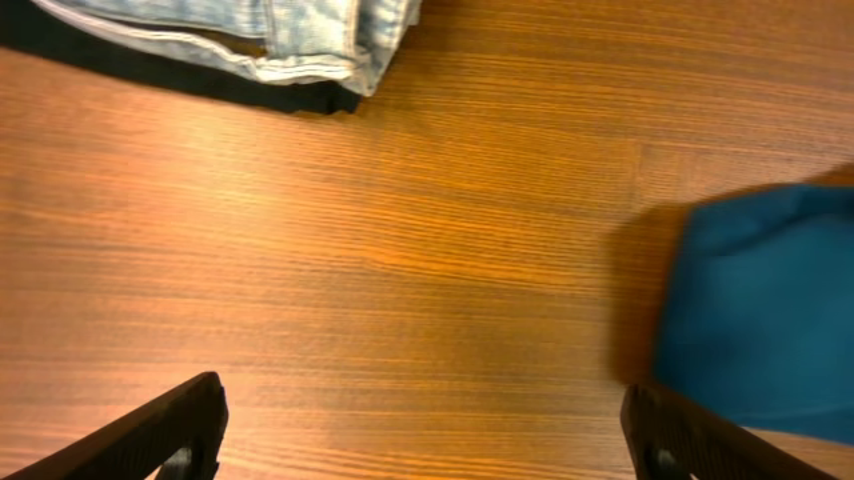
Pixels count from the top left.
sideways and up-down gripper shift to the black cloth at (x=36, y=34):
20.7 cm left and 7.1 cm up
the black cloth at (x=36, y=34) depth estimate:
22.8 cm
